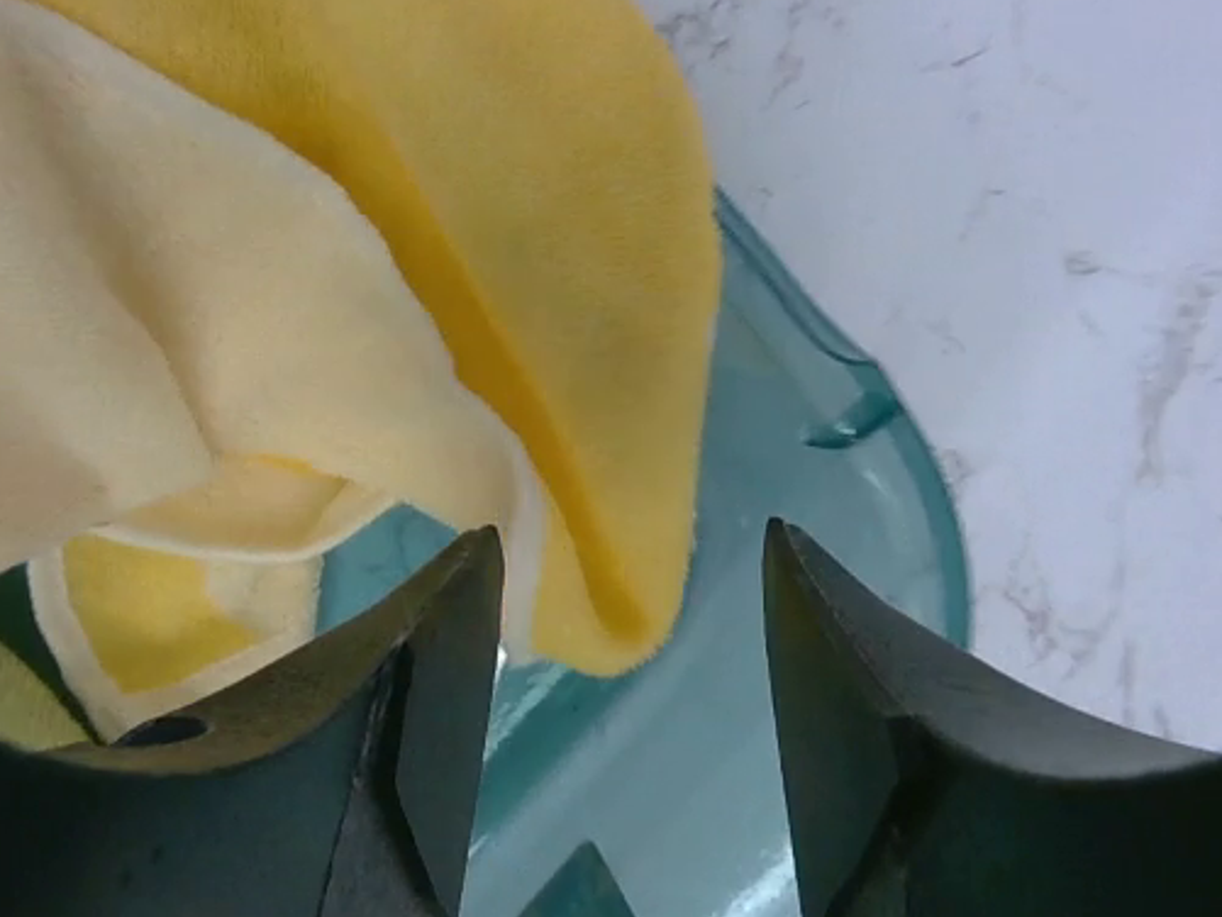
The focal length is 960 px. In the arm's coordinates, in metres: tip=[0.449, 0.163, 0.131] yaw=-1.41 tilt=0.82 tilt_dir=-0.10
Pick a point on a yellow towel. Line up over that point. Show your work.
Yellow towel: at (371, 1)
Going straight down, the gripper lands at: (585, 516)
Error right in the image ≈ -0.036 m
Error up in the image ≈ 0.083 m
Image right, in the arm's axes = (cos(yaw), sin(yaw)) = (cos(-1.41), sin(-1.41)) = (0.160, -0.987)
Image up, in the arm's axes = (-sin(yaw), cos(yaw)) = (0.987, 0.160)
Move = error right × image right + error up × image up = -0.036 × (0.160, -0.987) + 0.083 × (0.987, 0.160) = (0.076, 0.049) m
Target = tip + move = (0.449, 0.163) + (0.076, 0.049) = (0.525, 0.212) m
Distance to move = √(0.076² + 0.049²) = 0.090 m
Already lined up (within 0.02 m)? 0.090 ≥ 0.02, so no
